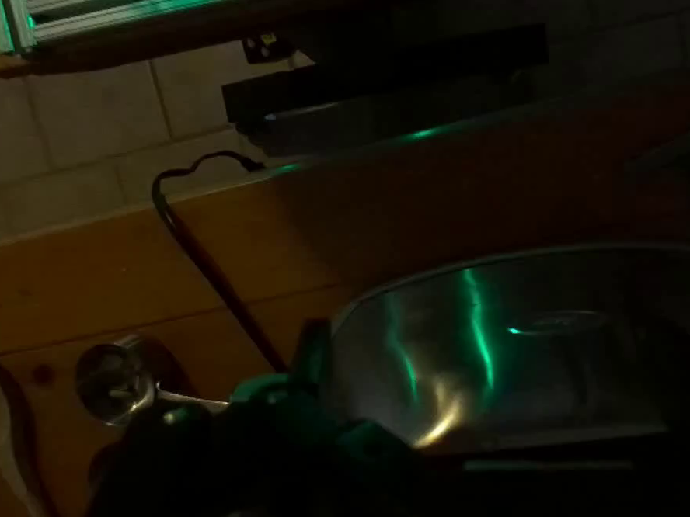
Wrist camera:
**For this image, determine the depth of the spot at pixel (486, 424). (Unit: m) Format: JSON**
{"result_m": 0.366}

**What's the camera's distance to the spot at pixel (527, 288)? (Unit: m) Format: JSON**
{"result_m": 0.352}

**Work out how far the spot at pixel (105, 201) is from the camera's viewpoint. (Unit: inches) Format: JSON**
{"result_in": 49.9}

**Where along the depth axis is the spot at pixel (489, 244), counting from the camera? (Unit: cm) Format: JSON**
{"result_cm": 36.5}

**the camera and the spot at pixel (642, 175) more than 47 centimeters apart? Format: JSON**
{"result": false}

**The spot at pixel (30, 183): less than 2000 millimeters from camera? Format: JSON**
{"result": true}

